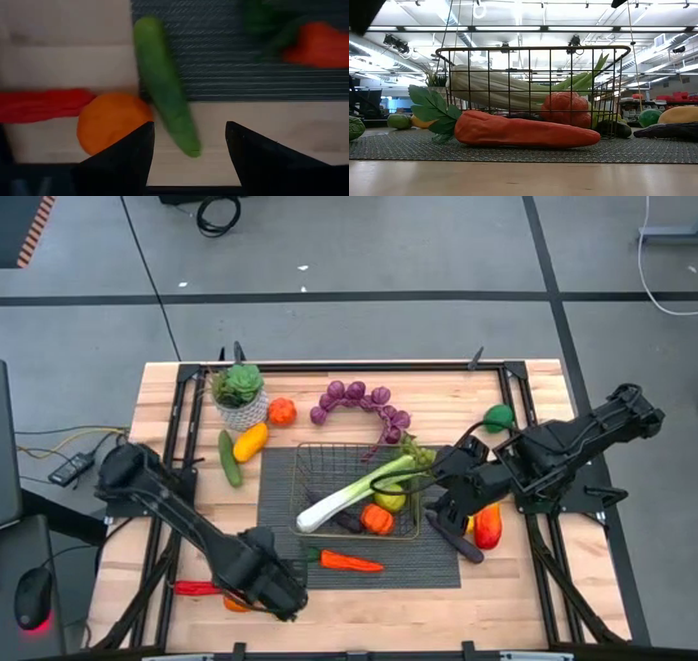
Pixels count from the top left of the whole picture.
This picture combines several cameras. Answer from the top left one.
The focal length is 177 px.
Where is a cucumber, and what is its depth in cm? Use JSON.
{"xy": [163, 86], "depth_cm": 17.8}
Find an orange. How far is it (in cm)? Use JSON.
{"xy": [109, 120], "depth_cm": 16.5}
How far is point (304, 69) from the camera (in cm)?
19.9
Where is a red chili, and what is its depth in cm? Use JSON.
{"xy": [37, 103], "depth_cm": 18.9}
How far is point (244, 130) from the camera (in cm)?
9.0
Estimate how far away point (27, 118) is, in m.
0.19
